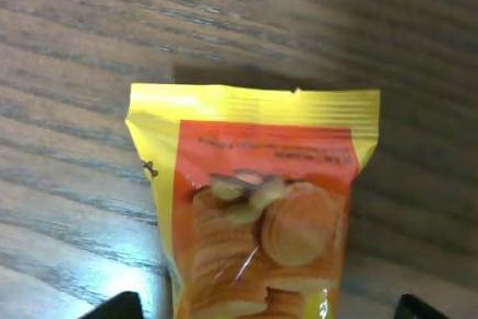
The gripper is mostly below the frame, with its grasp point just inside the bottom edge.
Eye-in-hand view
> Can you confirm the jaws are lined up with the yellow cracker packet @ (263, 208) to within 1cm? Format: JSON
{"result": false}
